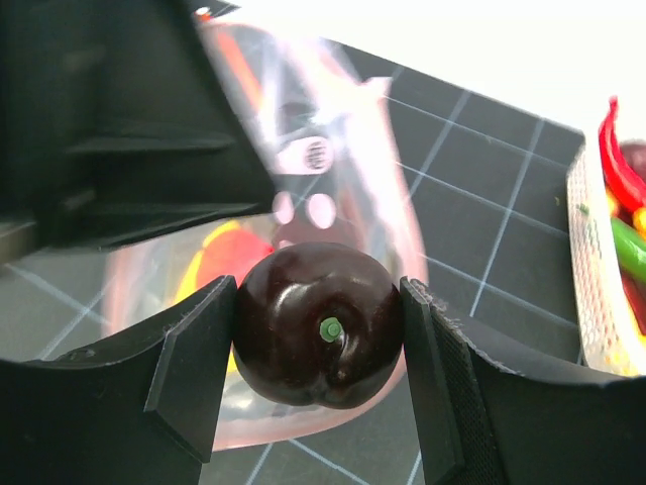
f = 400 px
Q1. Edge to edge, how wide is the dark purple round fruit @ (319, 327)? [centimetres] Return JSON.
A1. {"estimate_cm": 5.7}

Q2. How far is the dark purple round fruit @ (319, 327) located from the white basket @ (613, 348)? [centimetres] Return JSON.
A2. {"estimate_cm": 29.8}

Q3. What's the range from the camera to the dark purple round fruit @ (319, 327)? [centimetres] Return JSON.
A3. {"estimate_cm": 12.6}

